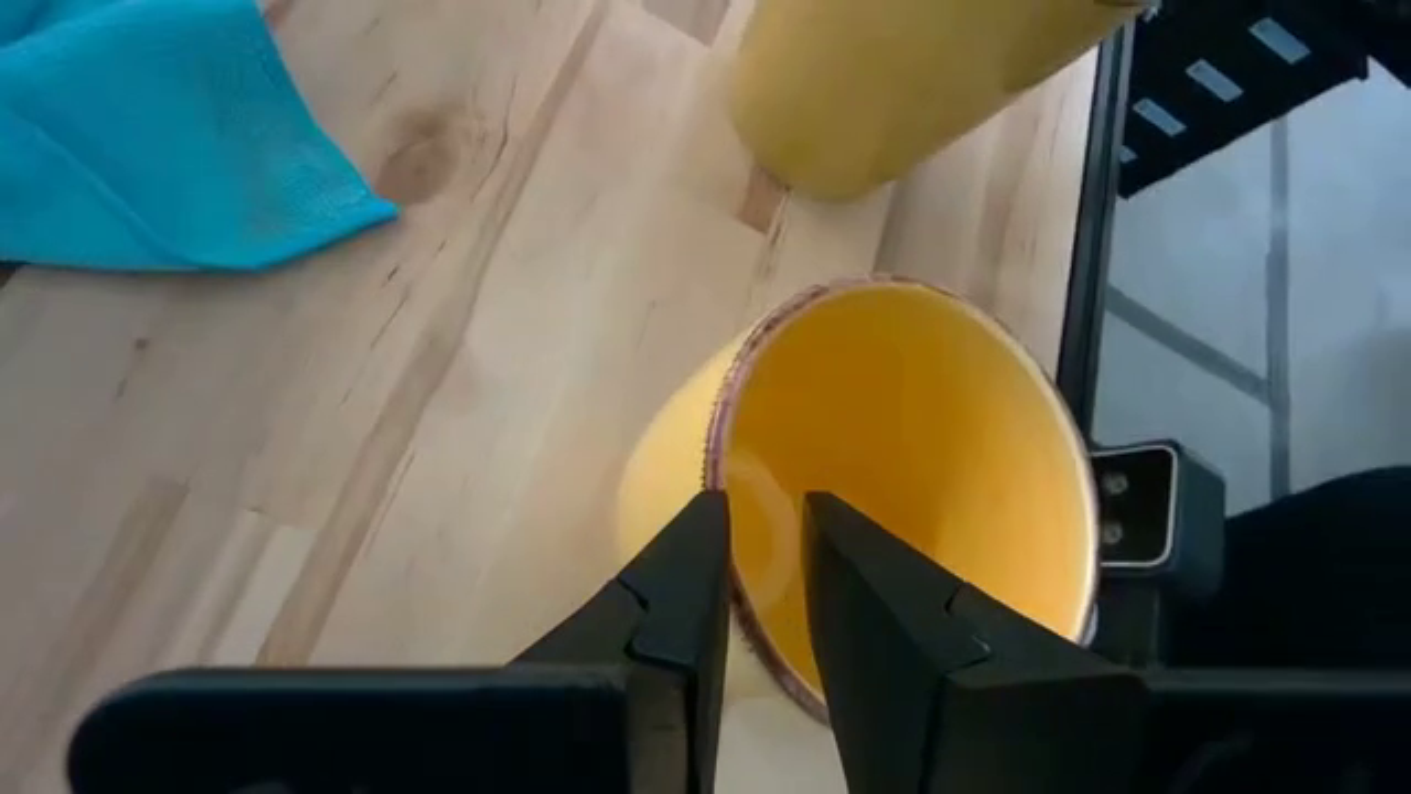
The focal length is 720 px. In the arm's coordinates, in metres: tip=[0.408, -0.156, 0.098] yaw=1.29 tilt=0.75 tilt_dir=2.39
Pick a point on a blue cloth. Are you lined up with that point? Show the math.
Blue cloth: at (173, 168)
Where the gripper would land if it went straight down: (600, 572)
Error right in the image ≈ -0.117 m
Error up in the image ≈ 0.093 m
Image right, in the arm's axes = (cos(yaw), sin(yaw)) = (cos(1.29), sin(1.29)) = (0.277, 0.961)
Image up, in the arm's axes = (-sin(yaw), cos(yaw)) = (-0.961, 0.277)
Move = error right * image right + error up * image up = -0.117 * (0.277, 0.961) + 0.093 * (-0.961, 0.277) = (-0.122, -0.087) m
Target = tip + move = (0.408, -0.156) + (-0.122, -0.087) = (0.286, -0.243) m
Length of the move = sqrt((-0.122)^2 + (-0.087)^2) = 0.150 m
Lined up (within 0.02 m)? 0.150 >= 0.02, so no
